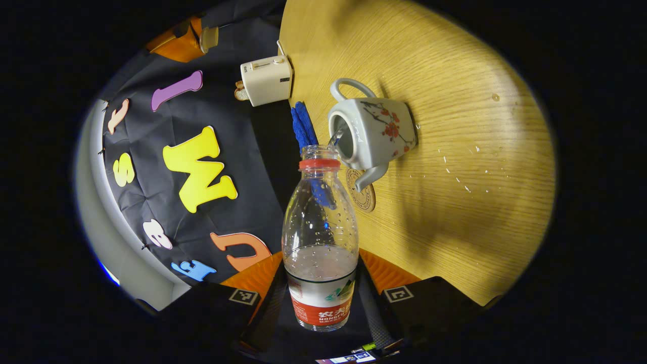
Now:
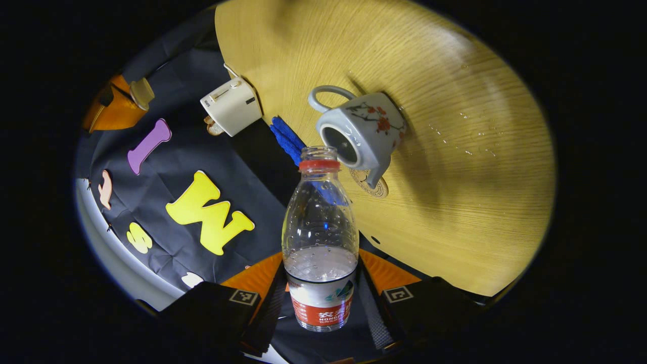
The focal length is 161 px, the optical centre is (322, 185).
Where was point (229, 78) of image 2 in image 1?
[276, 53]
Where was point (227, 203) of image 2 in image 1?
[221, 165]
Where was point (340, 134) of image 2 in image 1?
[346, 124]
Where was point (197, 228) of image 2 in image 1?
[182, 178]
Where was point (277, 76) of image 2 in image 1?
[319, 63]
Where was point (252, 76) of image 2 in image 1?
[296, 59]
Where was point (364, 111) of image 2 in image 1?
[377, 111]
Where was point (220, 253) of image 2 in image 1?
[193, 210]
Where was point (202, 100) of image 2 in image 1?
[242, 65]
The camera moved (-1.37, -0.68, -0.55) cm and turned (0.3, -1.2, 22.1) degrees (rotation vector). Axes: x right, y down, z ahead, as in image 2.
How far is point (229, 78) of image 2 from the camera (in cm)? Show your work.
In image 1: (276, 53)
Lens distortion: too large to triangulate
Estimated depth ~ 42.2 cm
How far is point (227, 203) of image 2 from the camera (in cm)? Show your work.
In image 1: (221, 165)
Lens distortion: too large to triangulate
Estimated depth ~ 54.1 cm
